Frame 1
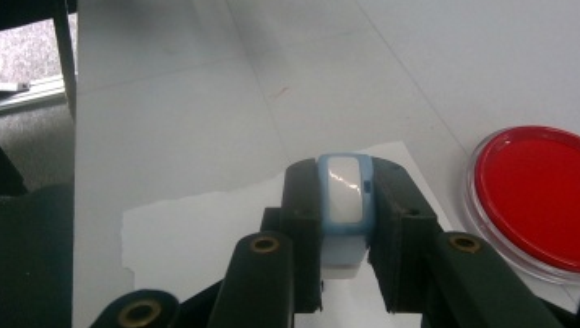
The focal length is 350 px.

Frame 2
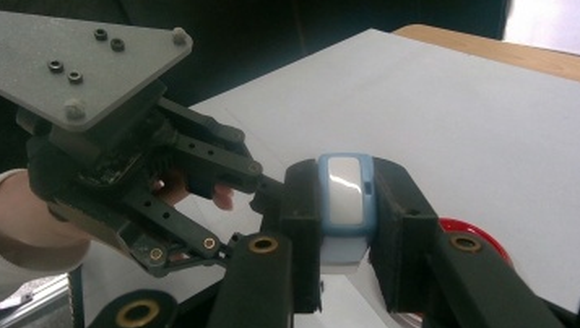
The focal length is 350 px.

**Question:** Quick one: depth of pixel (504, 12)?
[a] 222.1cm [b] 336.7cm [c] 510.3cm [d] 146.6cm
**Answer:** [d]

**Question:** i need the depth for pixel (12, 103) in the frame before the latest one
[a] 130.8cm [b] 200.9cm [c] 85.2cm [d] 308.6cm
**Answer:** [a]

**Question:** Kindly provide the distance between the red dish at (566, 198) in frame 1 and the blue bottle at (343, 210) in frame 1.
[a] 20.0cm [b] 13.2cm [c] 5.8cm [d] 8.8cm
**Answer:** [b]

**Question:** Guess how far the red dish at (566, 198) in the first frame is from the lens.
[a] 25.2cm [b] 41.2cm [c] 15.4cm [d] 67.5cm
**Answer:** [c]

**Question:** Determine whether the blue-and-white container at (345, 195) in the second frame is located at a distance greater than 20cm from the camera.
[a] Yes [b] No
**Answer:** [b]

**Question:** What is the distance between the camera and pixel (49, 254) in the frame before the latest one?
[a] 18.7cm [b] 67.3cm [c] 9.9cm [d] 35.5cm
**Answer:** [a]

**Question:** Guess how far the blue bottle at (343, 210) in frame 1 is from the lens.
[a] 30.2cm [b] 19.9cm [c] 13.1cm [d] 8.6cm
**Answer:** [d]

